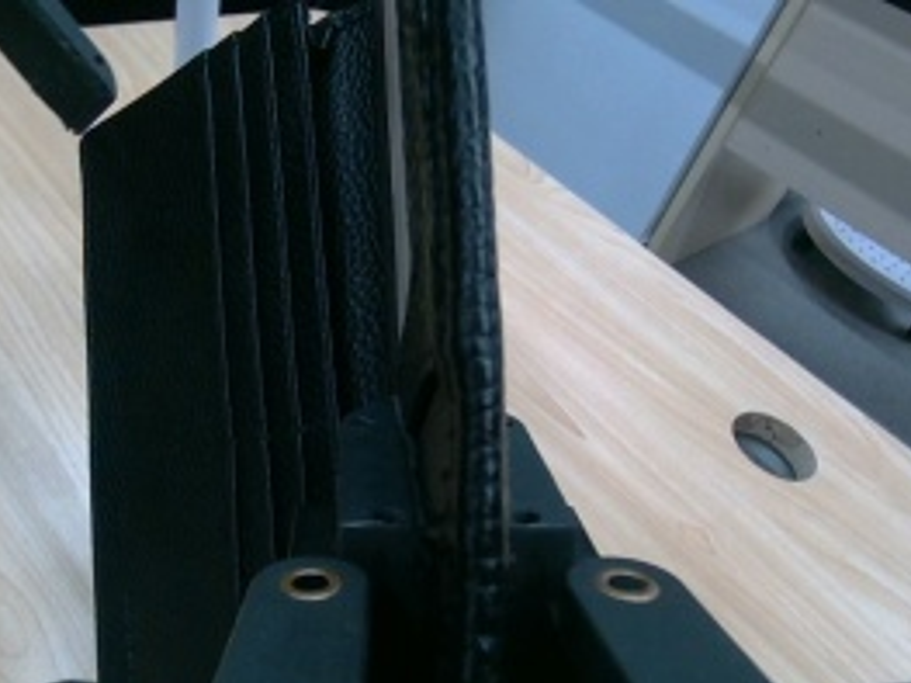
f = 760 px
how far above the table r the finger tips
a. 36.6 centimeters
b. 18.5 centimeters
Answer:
b.
